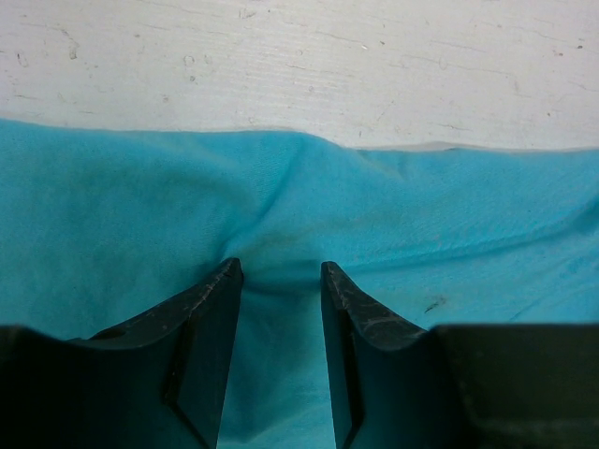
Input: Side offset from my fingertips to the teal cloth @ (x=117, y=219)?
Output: left: 6.1 cm
